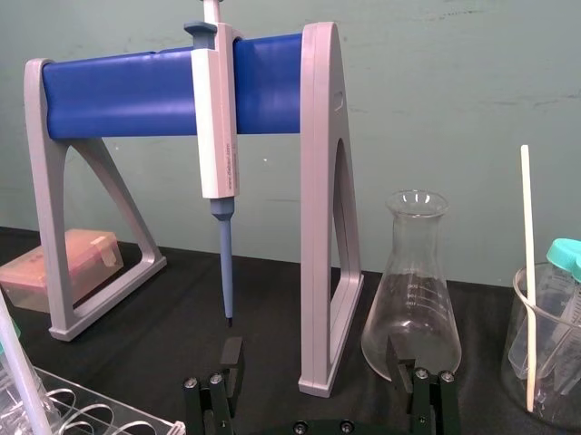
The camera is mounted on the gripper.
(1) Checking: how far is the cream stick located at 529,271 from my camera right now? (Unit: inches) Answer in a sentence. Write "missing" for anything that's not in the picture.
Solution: Its depth is about 10 in.
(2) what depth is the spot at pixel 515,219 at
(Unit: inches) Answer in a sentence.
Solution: It's 23 in away.
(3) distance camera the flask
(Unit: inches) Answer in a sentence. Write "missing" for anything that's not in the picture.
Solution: The depth is 11 in.
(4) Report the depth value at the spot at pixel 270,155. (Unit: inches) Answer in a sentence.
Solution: The depth is 28 in.
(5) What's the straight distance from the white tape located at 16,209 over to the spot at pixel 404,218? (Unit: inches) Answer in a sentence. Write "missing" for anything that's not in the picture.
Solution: missing
